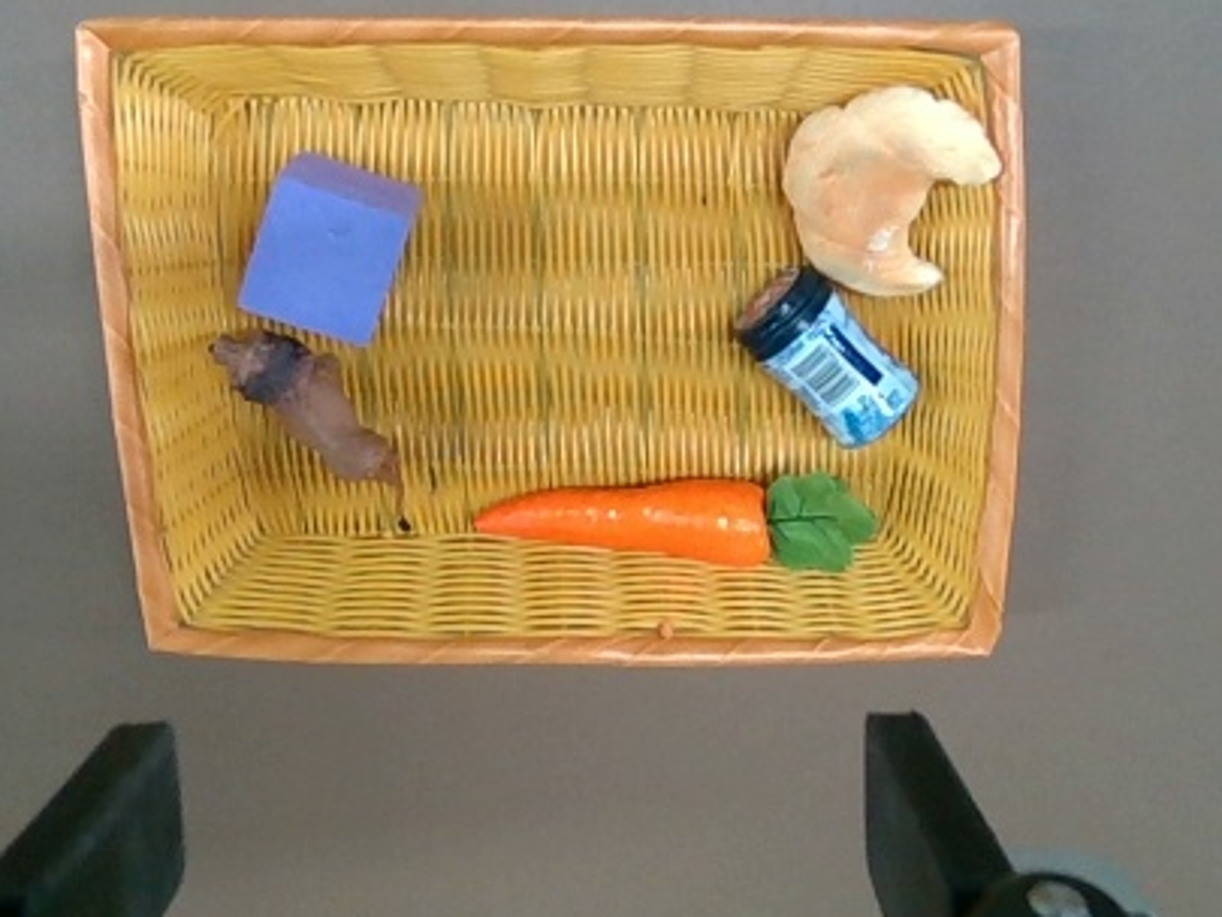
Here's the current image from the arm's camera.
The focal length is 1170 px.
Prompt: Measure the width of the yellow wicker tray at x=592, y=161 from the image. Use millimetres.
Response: 396 mm

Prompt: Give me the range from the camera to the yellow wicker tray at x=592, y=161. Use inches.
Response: 21.7 in

